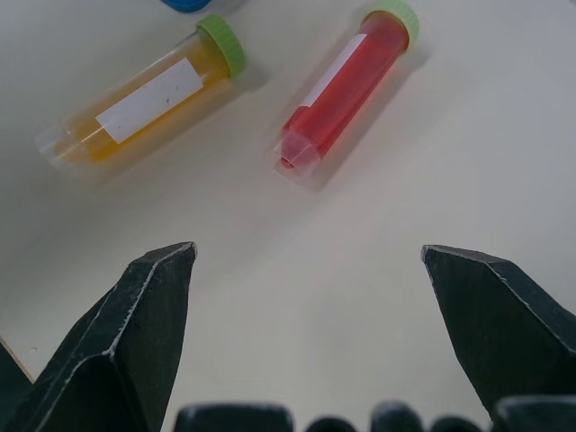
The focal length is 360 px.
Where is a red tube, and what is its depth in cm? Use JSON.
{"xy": [310, 132], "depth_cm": 19.6}
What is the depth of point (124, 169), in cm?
20.1
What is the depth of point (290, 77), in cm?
22.2
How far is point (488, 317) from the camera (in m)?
0.073
